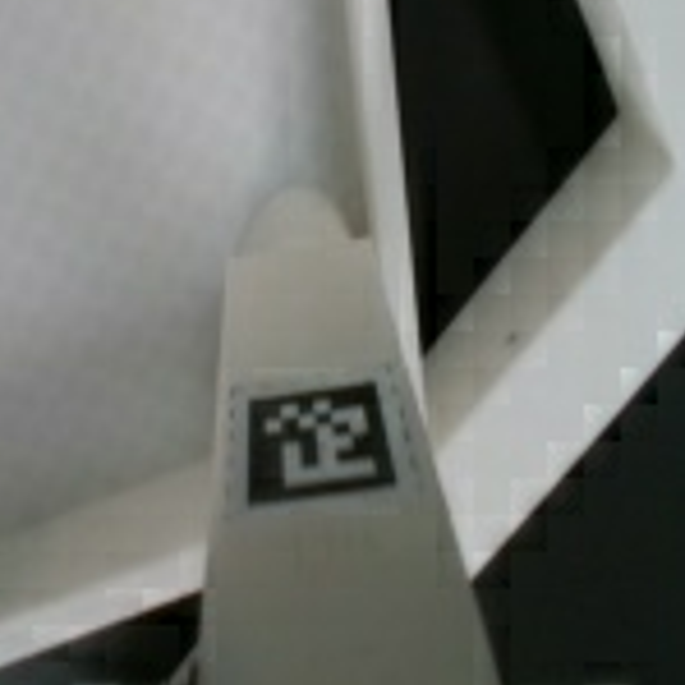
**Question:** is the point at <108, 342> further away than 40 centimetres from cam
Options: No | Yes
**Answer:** No

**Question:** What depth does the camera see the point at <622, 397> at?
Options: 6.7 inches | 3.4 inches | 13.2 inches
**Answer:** 6.7 inches

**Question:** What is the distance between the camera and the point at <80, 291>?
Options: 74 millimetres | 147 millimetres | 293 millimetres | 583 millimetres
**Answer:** 147 millimetres

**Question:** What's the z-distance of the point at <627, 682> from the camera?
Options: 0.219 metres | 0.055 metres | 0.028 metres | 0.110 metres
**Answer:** 0.219 metres

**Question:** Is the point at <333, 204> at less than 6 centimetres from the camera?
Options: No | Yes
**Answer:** No

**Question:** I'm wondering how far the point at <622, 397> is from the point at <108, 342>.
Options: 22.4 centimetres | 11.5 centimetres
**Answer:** 11.5 centimetres

